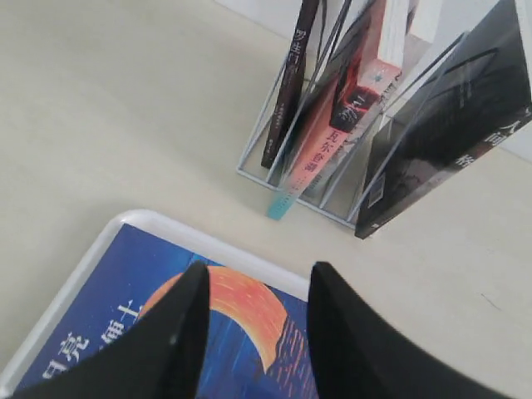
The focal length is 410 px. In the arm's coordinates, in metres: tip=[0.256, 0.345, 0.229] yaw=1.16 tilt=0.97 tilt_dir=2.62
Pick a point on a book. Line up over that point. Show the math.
Book: pixel (479, 101)
Where the gripper would land: (203, 398)
Gap right in the image ≈ 0.176 m
Gap up in the image ≈ 0.182 m
Image right, in the arm's axes = (cos(yaw), sin(yaw)) = (cos(1.16), sin(1.16)) = (0.399, 0.917)
Image up, in the arm's axes = (-sin(yaw), cos(yaw)) = (-0.917, 0.399)
Move = gap right × image right + gap up × image up = 0.176 × (0.399, 0.917) + 0.182 × (-0.917, 0.399) = (-0.097, 0.234) m
Goal = tip + move = (0.256, 0.345) + (-0.097, 0.234) = (0.159, 0.579) m
Distance to move = √((-0.097)² + 0.234²) = 0.253 m
Lined up before moving (within 0.02 m)? 0.253 ≥ 0.02, so no
